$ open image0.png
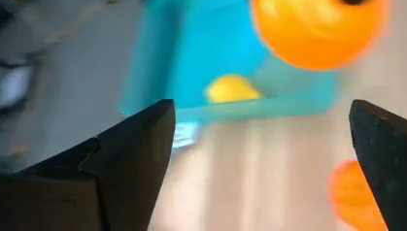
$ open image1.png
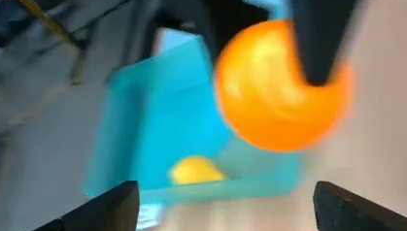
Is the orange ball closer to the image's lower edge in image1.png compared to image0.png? yes
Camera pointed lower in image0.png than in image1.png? yes
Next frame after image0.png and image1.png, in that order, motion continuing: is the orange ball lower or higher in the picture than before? lower
